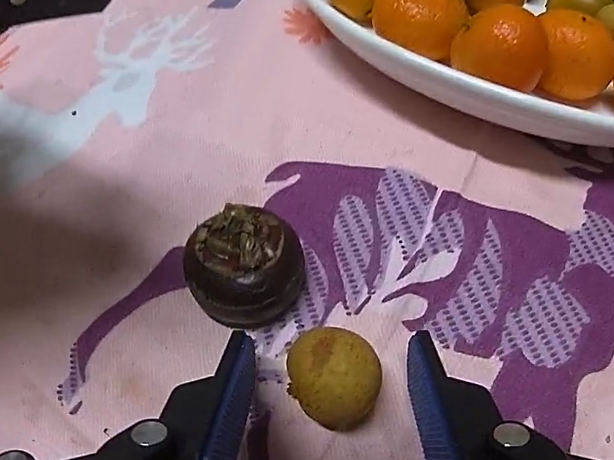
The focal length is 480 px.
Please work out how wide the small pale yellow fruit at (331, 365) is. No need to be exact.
Approximately 23 mm

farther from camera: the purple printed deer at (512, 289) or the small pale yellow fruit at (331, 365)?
The purple printed deer

